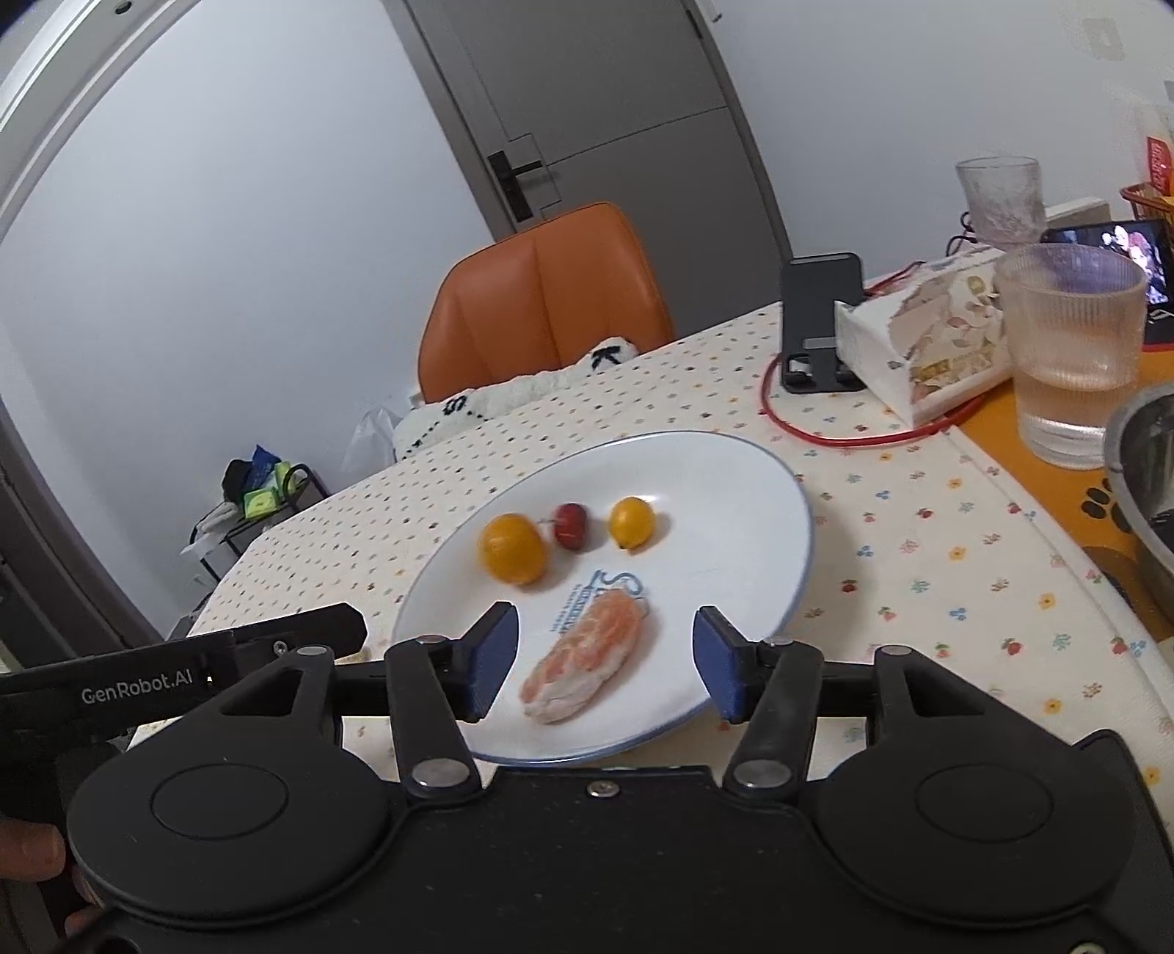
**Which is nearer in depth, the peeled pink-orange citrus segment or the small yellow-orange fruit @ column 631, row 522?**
the peeled pink-orange citrus segment

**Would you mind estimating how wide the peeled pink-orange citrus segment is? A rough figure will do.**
approximately 27mm

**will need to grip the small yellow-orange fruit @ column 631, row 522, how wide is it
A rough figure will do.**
approximately 26mm

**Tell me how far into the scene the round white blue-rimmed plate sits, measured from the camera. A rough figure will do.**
approximately 269mm

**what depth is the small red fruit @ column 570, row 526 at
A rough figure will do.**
approximately 302mm

